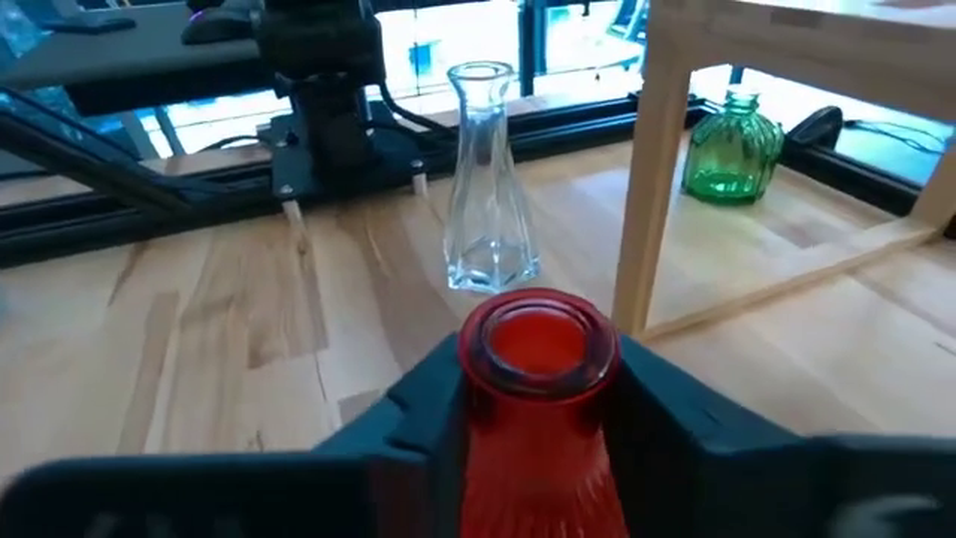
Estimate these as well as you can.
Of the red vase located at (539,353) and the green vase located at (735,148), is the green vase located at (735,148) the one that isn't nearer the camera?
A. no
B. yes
B
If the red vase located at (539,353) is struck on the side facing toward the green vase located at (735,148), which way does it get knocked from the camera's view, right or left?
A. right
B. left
B
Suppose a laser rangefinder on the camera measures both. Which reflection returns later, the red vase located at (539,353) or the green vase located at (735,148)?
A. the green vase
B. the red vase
A
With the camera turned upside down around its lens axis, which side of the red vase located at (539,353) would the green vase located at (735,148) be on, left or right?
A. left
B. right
A
